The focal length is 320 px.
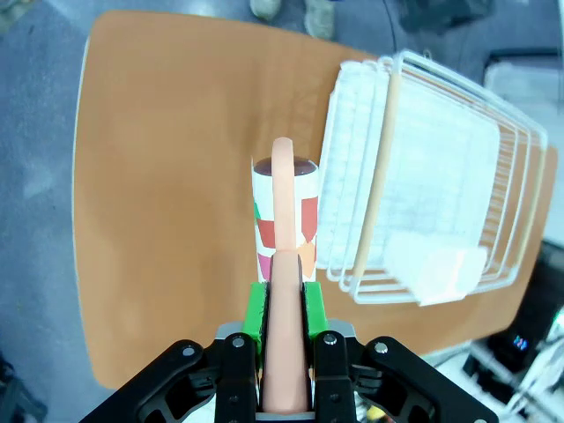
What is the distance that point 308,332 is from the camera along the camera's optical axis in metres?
0.108

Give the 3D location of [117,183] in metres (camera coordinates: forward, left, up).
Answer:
(0.382, 0.215, 0.043)

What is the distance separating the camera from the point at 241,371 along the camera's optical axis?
0.283 feet

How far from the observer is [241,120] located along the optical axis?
412mm

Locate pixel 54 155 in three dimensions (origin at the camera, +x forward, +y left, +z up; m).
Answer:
(0.939, 0.822, 0.221)

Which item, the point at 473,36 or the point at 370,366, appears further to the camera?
the point at 473,36

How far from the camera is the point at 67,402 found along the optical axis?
46.78 inches

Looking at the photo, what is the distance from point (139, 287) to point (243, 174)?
223mm

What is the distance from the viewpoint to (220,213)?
0.436 meters

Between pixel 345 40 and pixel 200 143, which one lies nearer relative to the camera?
pixel 200 143

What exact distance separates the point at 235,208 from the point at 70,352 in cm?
129.5

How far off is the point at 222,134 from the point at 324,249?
0.236 metres

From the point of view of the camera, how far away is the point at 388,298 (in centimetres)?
56.8

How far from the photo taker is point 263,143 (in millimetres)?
430

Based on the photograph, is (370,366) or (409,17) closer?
(370,366)

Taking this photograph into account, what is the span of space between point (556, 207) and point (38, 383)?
2.693 m

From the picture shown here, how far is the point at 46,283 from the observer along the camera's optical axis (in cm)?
103.4

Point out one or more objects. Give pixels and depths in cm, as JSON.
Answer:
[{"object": "rack", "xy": [433, 195], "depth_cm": 54.8}]
